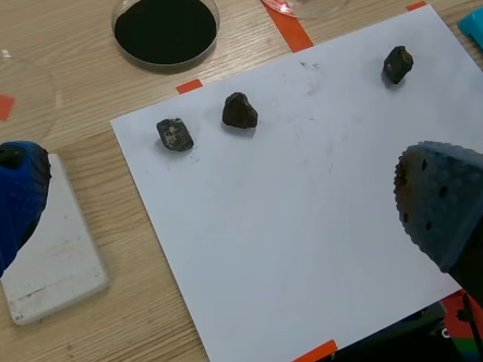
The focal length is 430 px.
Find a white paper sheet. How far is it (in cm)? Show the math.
Position in the image: (314, 213)
Edges: (290, 55), (400, 319)
Size in the image = sqrt((400 - 290)**2 + (319 - 55)**2) = 286 px
True size ~ 21.2 cm
Distance = focal length * true size / size in the image = 430 * 21.2 / 286 = 31.9 cm
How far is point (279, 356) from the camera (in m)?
0.268
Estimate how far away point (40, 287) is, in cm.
26.9
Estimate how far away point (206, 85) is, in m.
0.342
